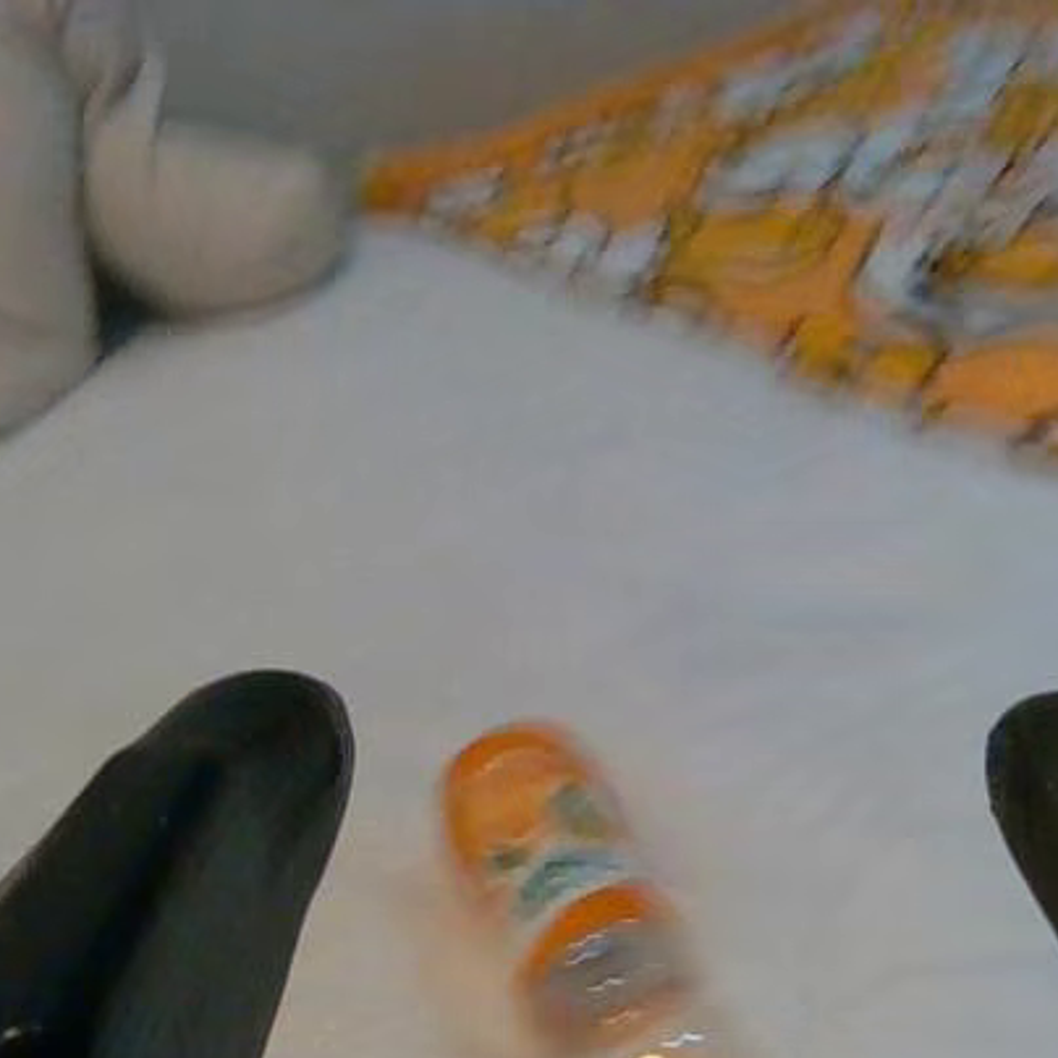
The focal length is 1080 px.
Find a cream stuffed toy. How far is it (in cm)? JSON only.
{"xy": [14, 155], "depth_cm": 83.0}
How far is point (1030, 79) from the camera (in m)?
0.883
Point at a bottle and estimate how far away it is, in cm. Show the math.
Pixel: (538, 831)
Endpoints: (545, 1041), (692, 970)
Span in the image = √((692 - 545)² + (1041 - 970)²) = 163 px
Real span ≈ 5.0 cm
Distance = focal length × real span / span in the image = 1080 × 5.0 / 163 = 33.1 cm
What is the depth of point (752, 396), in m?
0.623
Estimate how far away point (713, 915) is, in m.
0.352
